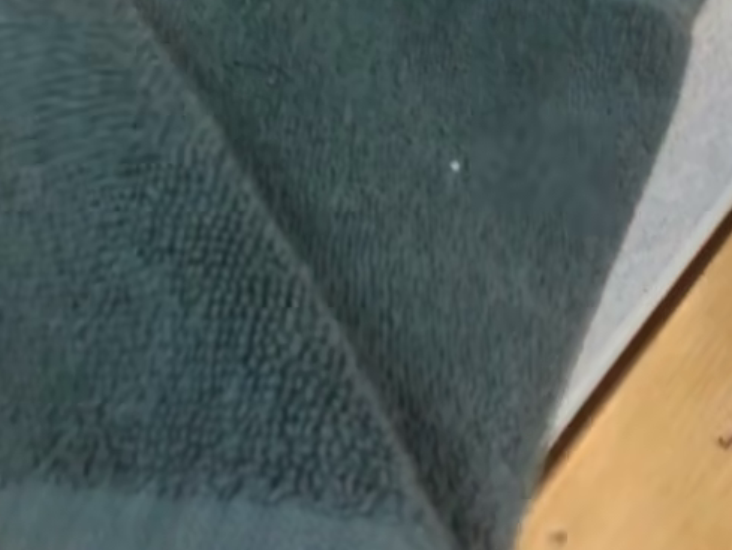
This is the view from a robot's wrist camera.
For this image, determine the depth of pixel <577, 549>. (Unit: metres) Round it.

That's 0.27 m.

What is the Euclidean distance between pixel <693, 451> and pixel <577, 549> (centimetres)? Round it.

I'd say 6 cm.

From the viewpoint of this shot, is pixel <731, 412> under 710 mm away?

yes

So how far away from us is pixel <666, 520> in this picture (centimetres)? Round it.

About 29 cm from the camera.

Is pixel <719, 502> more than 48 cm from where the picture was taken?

no

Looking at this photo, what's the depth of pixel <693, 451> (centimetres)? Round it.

30 cm or so.

